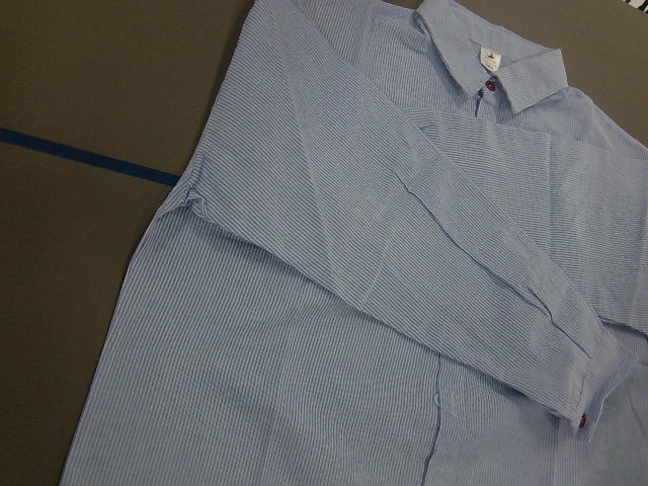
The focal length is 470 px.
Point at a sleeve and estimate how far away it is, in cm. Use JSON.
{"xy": [307, 166], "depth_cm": 40.5}
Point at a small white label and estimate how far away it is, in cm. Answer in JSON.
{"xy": [489, 58], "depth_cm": 50.6}
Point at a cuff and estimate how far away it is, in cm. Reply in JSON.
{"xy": [613, 361], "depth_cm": 46.3}
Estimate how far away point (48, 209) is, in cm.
33.5
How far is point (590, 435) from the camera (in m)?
0.425
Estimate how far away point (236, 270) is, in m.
0.369
